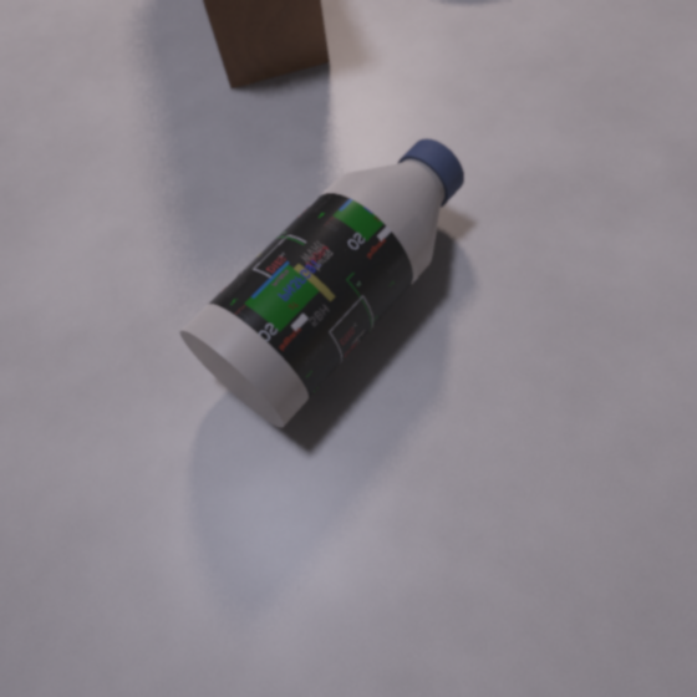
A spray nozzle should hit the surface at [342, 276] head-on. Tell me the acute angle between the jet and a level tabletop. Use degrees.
54 deg
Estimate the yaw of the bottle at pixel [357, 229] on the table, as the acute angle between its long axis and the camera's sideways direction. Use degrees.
50 deg
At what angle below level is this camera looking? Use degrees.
61 deg
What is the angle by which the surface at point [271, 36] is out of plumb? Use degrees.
0 deg
